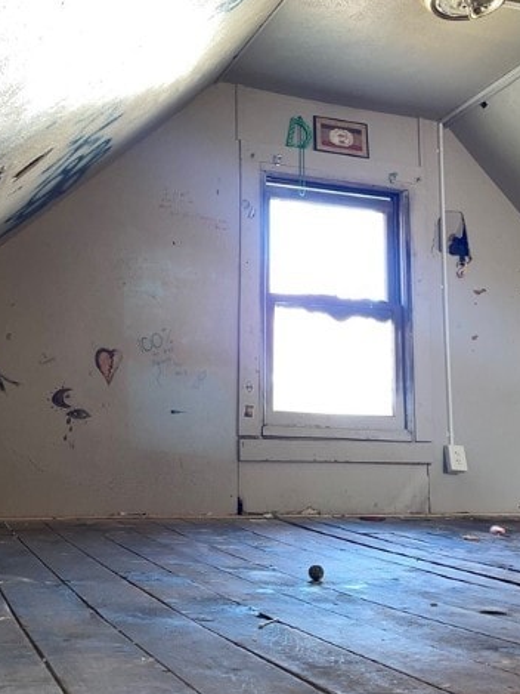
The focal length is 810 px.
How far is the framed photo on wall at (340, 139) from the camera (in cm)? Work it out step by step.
Edge pixels: (313, 133), (368, 141)
Actual size ≈ 32.4 cm
Size in pixels = √((368 - 313)² + (141 - 133)²) = 56 px
Distance from the camera = focal length · actual size / size in pixels = 810 · 32.4 / 56 = 468.6 cm
